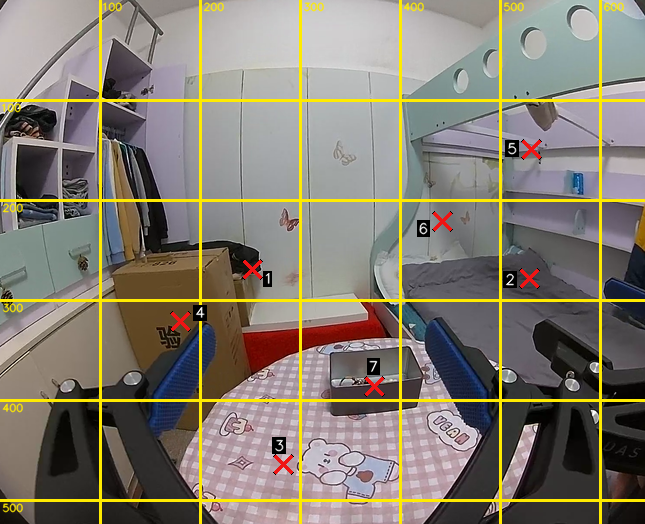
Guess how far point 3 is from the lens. About 0.9 feet.
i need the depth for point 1 About 4.5 feet.
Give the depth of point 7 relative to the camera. About 1.2 feet.
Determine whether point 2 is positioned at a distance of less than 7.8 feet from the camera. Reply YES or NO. YES.
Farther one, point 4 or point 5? Point 5.
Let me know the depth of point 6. About 5.4 feet.
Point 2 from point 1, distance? About 5.3 feet.
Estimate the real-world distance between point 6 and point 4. About 5.3 feet.
